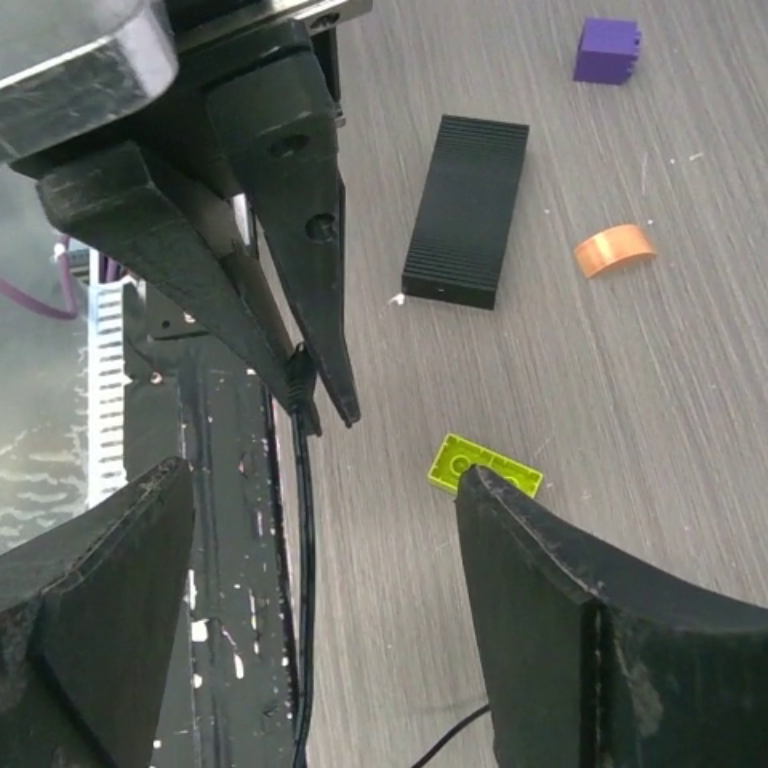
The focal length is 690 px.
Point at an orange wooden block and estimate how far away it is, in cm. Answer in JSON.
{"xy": [621, 247], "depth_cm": 47.5}
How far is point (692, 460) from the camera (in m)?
0.44
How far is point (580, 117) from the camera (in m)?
0.53
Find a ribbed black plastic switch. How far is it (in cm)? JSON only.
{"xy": [456, 255], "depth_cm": 47.7}
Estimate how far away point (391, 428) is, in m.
0.47
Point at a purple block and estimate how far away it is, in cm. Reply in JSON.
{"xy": [612, 39], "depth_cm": 51.2}
